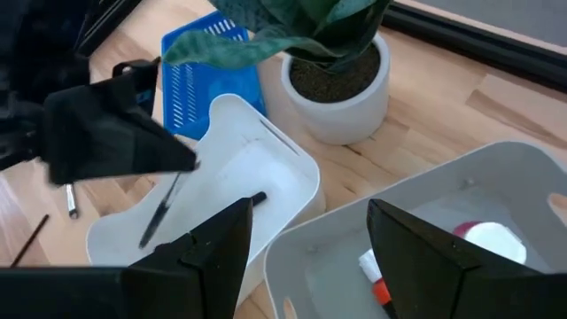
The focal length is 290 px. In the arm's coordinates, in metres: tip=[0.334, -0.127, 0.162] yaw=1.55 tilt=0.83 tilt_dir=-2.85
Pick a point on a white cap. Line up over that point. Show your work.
White cap: at (367, 260)
Where the gripper would land: (356, 255)
Offset right in the picture ≈ 0.010 m
Offset up in the picture ≈ -0.006 m
Picture right, in the arm's axes = (cos(yaw), sin(yaw)) = (cos(1.55), sin(1.55)) = (0.021, 1.000)
Picture up, in the arm's axes = (-sin(yaw), cos(yaw)) = (-1.000, 0.021)
Move = offset right × picture right + offset up × picture up = 0.010 × (0.021, 1.000) + (-0.006) × (-1.000, 0.021) = (0.006, 0.010) m
Target = tip + move = (0.334, -0.127) + (0.006, 0.010) = (0.340, -0.117) m
Length of the move = √(0.006² + 0.010²) = 0.012 m
Lined up before moving (within 0.02 m)? 0.012 < 0.02, so yes
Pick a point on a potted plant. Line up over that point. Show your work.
Potted plant: at (335, 66)
Where the gripper would land: (356, 255)
Offset right in the picture ≈ 0.005 m (as if seen from straight overhead; perspective puts the point's pixel left of the landing spot)
Offset up in the picture ≈ 0.134 m
Picture right, in the arm's axes = (cos(yaw), sin(yaw)) = (cos(1.55), sin(1.55)) = (0.021, 1.000)
Picture up, in the arm's axes = (-sin(yaw), cos(yaw)) = (-1.000, 0.021)
Move = offset right × picture right + offset up × picture up = 0.005 × (0.021, 1.000) + 0.134 × (-1.000, 0.021) = (-0.134, 0.008) m
Target = tip + move = (0.334, -0.127) + (-0.134, 0.008) = (0.200, -0.119) m
Length of the move = √((-0.134)² + 0.008²) = 0.134 m
Lined up before moving (within 0.02 m)? 0.134 ≥ 0.02, so no
